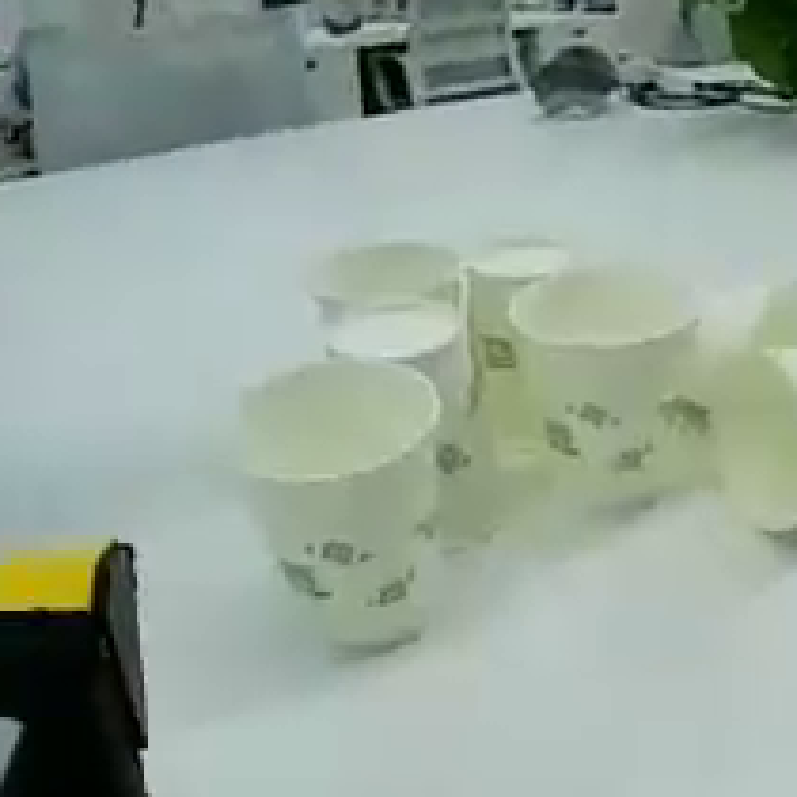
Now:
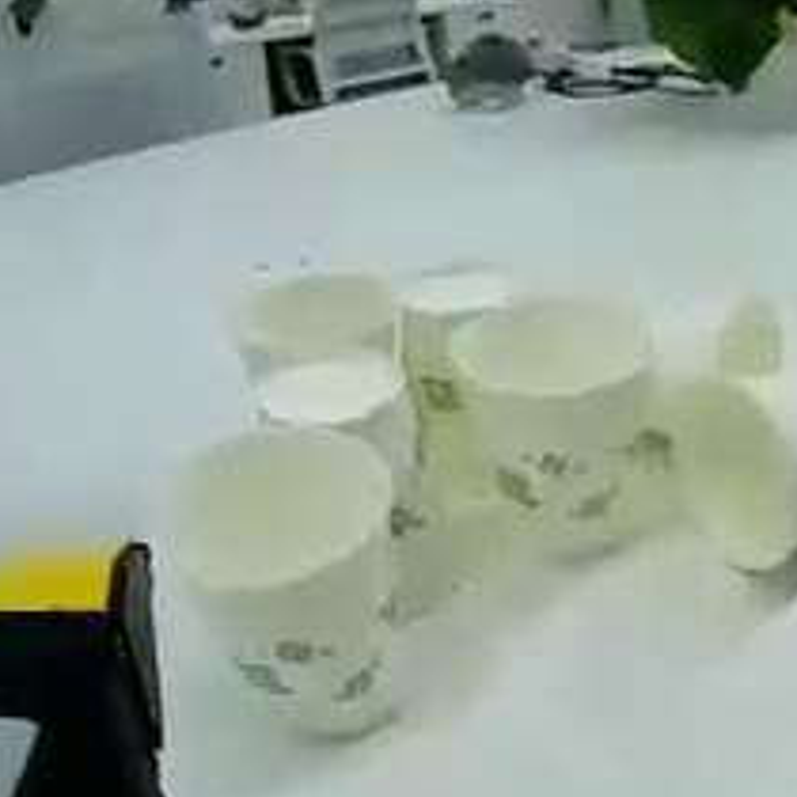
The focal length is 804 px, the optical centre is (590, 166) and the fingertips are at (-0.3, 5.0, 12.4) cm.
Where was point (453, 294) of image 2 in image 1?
[518, 262]
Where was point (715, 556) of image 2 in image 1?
[741, 516]
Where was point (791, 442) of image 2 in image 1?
out of view
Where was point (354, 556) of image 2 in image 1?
[401, 463]
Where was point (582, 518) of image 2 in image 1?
[619, 469]
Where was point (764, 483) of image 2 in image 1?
[789, 450]
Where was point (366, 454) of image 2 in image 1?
[420, 383]
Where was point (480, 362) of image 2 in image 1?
[535, 318]
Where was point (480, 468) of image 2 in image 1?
[528, 421]
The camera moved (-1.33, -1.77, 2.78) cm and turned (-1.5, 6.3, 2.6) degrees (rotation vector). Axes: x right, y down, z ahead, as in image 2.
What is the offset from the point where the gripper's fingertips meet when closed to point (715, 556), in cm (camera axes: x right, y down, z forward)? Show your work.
Same point in image 1: (741, 516)
Lens distortion: too large to triangulate
Estimated depth ≈ 27.9 cm
Right of the camera ≈ 4.8 cm
Down from the camera ≈ 14.9 cm
From the fingertips = (right, down, depth) - fingertips = (4.8, 14.9, 27.9) - (-0.3, 5.0, 12.4) = (5.1, 9.9, 15.5) cm
Between the fingers? no
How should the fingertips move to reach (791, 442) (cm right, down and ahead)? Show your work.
Same point in image 1: out of view, so can't triangulate
Estimated depth ≈ 24.9 cm
Right of the camera ≈ 6.6 cm
Down from the camera ≈ 9.1 cm
From the fingertips = (right, down, depth) - fingertips = (6.6, 9.1, 24.9) - (-0.3, 5.0, 12.4) = (6.9, 4.1, 12.5) cm
Between the fingers? no
